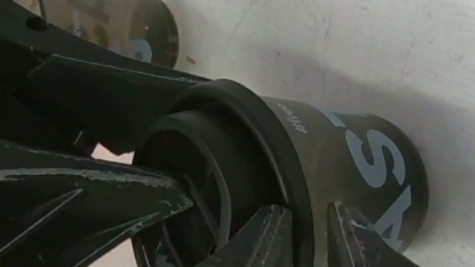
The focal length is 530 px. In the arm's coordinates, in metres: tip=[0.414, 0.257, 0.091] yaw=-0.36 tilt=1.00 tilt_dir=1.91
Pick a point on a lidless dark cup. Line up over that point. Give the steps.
Lidless dark cup: pixel (100, 18)
Where the gripper would land: (300, 195)
Gap right in the picture ≈ -0.205 m
Gap up in the picture ≈ 0.056 m
Picture right, in the arm's axes = (cos(yaw), sin(yaw)) = (cos(-0.36), sin(-0.36)) = (0.936, -0.352)
Picture up, in the arm's axes = (-sin(yaw), cos(yaw)) = (0.352, 0.936)
Move = gap right × picture right + gap up × picture up = -0.205 × (0.936, -0.352) + 0.056 × (0.352, 0.936) = (-0.172, 0.125) m
Goal = tip + move = (0.414, 0.257) + (-0.172, 0.125) = (0.242, 0.382) m
Distance to move = √((-0.172)² + 0.125²) = 0.213 m
Lined up before moving (within 0.02 m)? 0.213 ≥ 0.02, so no
